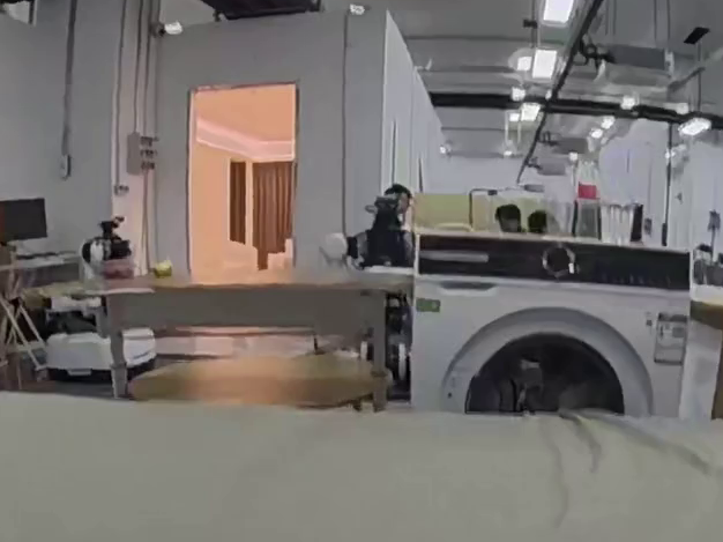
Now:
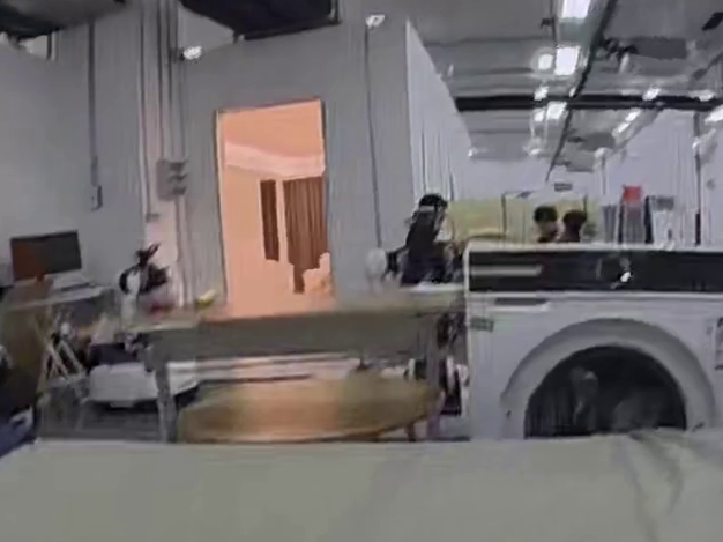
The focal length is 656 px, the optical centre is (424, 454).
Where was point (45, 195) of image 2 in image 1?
[15, 161]
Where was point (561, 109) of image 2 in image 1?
[536, 111]
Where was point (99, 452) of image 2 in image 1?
[60, 403]
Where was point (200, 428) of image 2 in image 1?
[152, 394]
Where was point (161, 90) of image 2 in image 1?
[138, 64]
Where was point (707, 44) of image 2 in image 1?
[686, 57]
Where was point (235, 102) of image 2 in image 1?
[211, 81]
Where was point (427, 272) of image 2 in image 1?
[385, 256]
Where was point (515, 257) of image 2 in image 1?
[463, 242]
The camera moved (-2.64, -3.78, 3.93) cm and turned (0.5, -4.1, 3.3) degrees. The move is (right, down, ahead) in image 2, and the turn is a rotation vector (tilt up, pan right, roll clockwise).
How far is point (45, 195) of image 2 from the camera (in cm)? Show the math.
Match in image 1: (15, 161)
Lens distortion: too large to triangulate
Depth by eye ≈ 504.7 cm
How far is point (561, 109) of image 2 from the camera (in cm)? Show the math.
Match in image 1: (536, 111)
Lens distortion: too large to triangulate
Depth by eye ≈ 748.4 cm
